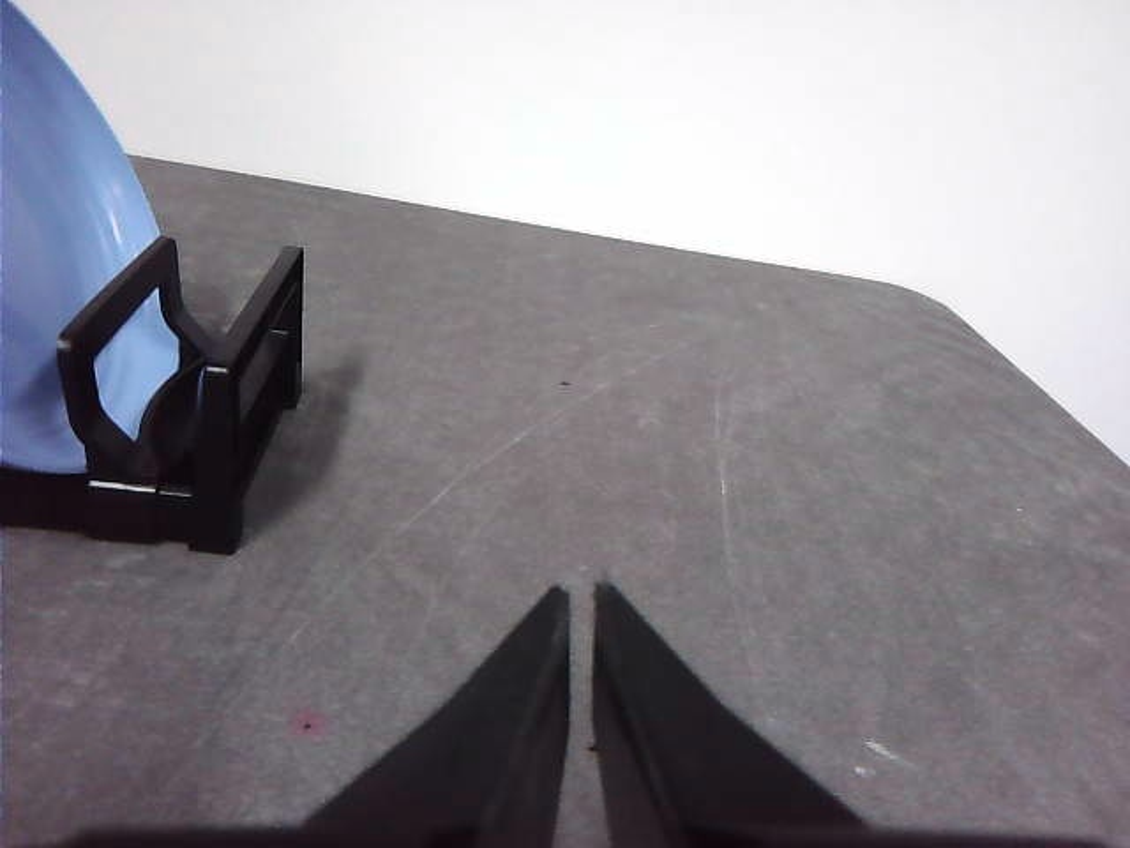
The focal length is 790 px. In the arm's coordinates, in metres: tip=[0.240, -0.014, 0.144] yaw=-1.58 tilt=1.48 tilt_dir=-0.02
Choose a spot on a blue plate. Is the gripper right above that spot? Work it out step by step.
Blue plate: pixel (76, 216)
Going straight down, the gripper lands: below the image
Gap right in the image ≈ -0.220 m
Gap up in the image ≈ 0.256 m
Image right, in the arm's axes = (cos(yaw), sin(yaw)) = (cos(-1.58), sin(-1.58)) = (-0.009, -1.000)
Image up, in the arm's axes = (-sin(yaw), cos(yaw)) = (1.000, -0.009)
Move = gap right * image right + gap up * image up = -0.220 * (-0.009, -1.000) + 0.256 * (1.000, -0.009) = (0.258, 0.218) m
New position = tip + move = (0.240, -0.014) + (0.258, 0.218) = (0.498, 0.204) m
Length of the move = sqrt(0.258^2 + 0.218^2) = 0.338 m
Lined up (within 0.02 m)? 0.338 >= 0.02, so no
